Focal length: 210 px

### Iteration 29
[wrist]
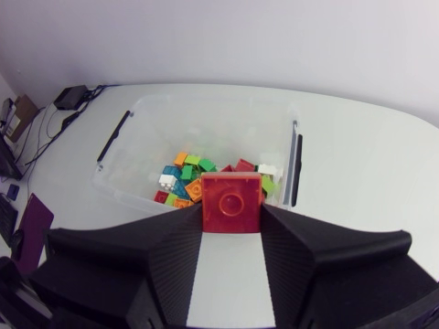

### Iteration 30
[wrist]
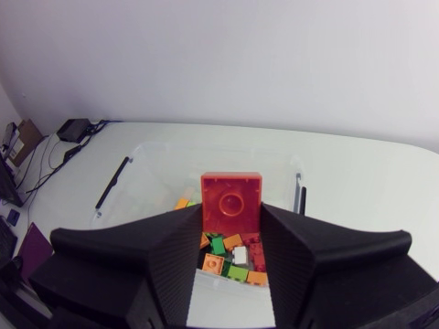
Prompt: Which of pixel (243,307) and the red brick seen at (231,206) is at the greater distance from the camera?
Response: pixel (243,307)

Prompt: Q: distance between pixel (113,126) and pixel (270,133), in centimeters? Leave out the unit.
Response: 64.7

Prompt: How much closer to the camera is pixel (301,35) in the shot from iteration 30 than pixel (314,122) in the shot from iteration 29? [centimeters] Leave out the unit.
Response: 10.9

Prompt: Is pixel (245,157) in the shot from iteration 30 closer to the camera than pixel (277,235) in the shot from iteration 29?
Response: No.

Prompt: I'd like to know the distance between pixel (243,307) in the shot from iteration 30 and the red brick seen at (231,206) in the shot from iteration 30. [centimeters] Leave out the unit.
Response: 29.6

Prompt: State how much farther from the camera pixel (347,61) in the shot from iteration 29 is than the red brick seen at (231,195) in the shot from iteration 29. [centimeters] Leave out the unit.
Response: 28.6

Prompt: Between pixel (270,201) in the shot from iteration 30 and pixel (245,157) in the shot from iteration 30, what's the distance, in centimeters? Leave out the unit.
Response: 10.2

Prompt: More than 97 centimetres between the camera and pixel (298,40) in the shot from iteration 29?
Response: No.

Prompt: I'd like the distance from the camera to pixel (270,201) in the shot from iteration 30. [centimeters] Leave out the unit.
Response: 34.5

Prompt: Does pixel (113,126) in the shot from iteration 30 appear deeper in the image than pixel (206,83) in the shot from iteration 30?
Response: Yes.

